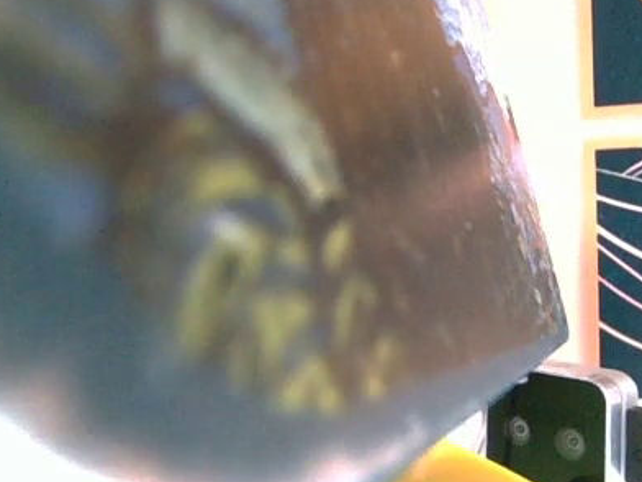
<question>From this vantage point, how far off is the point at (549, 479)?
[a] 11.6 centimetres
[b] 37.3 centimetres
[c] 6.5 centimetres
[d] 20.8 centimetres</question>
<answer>[d] 20.8 centimetres</answer>
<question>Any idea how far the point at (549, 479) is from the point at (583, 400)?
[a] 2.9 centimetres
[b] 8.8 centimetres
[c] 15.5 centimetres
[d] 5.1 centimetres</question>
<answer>[a] 2.9 centimetres</answer>
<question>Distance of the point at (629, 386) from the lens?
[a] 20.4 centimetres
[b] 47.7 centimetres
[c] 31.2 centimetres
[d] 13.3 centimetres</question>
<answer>[a] 20.4 centimetres</answer>
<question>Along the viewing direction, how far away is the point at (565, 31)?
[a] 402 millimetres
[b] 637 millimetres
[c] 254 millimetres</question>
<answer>[b] 637 millimetres</answer>
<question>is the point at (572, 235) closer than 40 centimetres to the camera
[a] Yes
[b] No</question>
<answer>[b] No</answer>
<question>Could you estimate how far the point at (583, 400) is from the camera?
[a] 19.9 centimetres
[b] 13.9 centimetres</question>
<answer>[a] 19.9 centimetres</answer>
